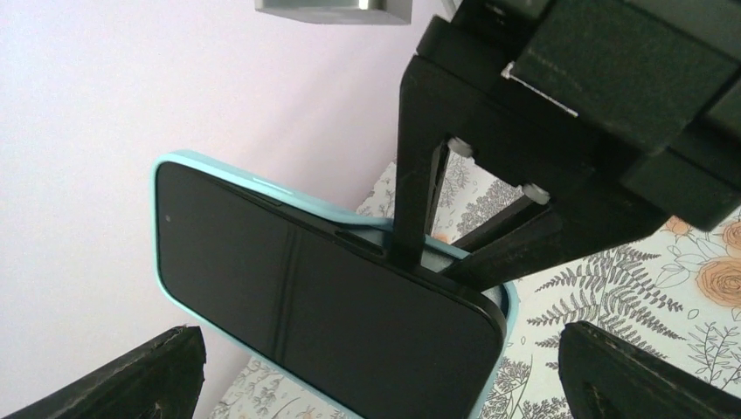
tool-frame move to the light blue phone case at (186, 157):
Left: 72 mm, then up: 29 mm, then forward: 62 mm
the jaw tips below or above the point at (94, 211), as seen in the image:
Below
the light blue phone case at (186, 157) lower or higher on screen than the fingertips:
Higher
